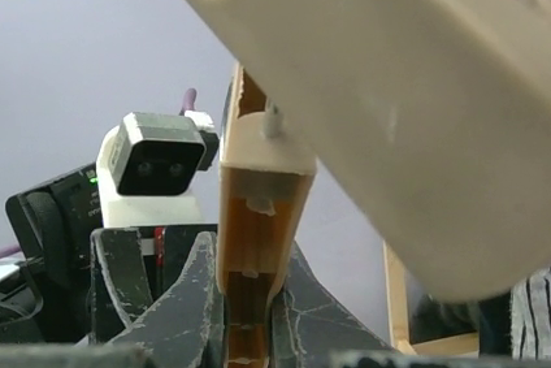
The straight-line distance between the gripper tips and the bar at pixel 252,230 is 2.1 in.
